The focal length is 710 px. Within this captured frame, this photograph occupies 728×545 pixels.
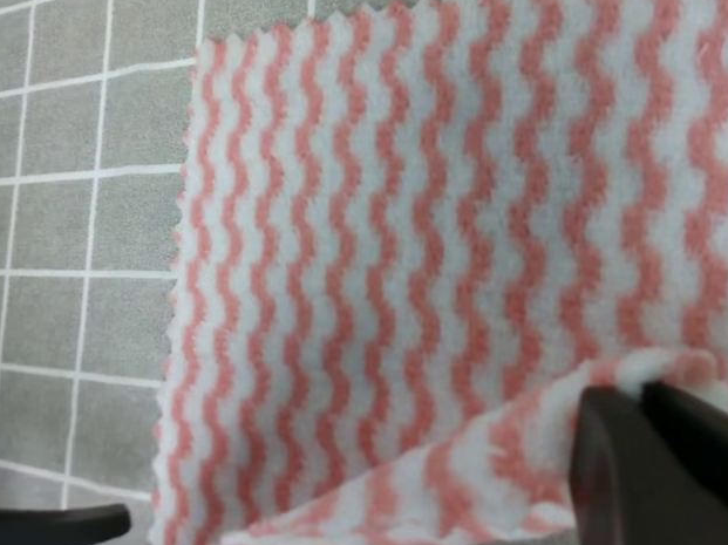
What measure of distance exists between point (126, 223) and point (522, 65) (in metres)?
0.15

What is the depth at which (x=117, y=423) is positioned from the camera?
256 mm

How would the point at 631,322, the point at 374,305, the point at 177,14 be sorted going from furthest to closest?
the point at 177,14
the point at 374,305
the point at 631,322

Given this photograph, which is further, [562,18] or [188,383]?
[188,383]

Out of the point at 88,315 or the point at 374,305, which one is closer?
the point at 374,305

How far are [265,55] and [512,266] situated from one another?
0.368 ft

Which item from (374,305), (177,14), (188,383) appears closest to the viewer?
(374,305)

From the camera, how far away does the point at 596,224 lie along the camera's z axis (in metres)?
0.18

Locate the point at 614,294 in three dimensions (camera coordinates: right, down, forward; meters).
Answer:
(0.063, 0.006, 0.180)

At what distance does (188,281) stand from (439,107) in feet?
0.34

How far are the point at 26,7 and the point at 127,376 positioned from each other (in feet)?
0.57

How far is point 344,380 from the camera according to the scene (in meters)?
0.21

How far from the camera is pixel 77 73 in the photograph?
28.9 cm

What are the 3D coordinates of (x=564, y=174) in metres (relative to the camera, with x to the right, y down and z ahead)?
(0.052, -0.026, 0.189)

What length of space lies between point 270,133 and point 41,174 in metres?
0.12

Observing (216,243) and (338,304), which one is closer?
(338,304)

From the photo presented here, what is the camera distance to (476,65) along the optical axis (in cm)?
20.4

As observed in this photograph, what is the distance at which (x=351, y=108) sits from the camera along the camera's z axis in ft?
0.73

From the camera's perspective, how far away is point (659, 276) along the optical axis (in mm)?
176

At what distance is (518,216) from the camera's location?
193 mm

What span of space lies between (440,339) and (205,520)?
0.329 feet

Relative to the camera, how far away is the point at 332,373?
0.21 metres

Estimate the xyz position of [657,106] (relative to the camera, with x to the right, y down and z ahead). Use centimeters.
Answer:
(7.2, -4.1, 18.1)
